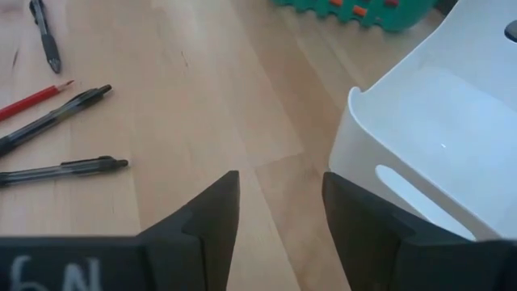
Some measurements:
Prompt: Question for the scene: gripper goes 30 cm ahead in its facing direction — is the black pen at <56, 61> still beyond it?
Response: No.

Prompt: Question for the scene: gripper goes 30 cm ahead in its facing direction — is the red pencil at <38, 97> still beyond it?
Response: No.

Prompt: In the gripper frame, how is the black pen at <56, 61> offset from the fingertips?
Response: Left 21.5 cm, up 4.3 cm and forward 17.8 cm.

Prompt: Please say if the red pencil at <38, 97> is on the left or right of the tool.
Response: Left.

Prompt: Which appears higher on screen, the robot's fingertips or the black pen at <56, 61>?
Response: The black pen at <56, 61>.

